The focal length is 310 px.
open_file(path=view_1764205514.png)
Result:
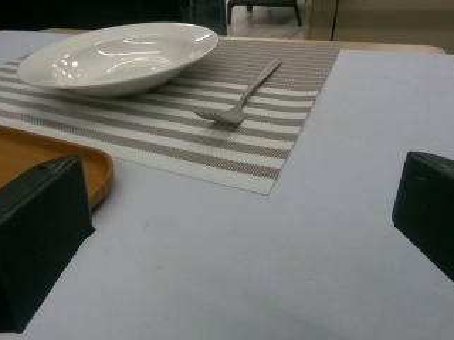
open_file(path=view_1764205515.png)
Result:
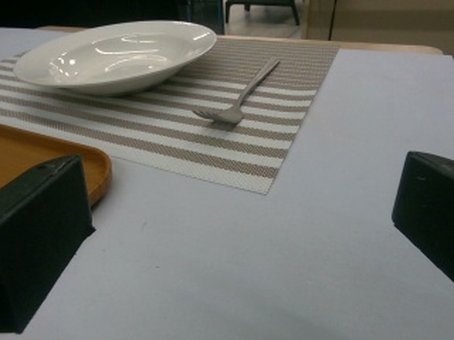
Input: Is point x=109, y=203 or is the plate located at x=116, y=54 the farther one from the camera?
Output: plate located at x=116, y=54
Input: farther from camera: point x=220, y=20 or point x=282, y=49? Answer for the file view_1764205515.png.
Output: point x=220, y=20
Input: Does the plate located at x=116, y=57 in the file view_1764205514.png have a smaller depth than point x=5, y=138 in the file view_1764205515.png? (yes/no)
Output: no
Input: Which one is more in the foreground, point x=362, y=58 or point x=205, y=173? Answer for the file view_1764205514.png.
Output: point x=205, y=173
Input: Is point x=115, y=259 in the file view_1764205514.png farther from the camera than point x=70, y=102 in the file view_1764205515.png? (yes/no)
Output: no
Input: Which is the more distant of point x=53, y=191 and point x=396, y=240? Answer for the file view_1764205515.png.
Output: point x=396, y=240
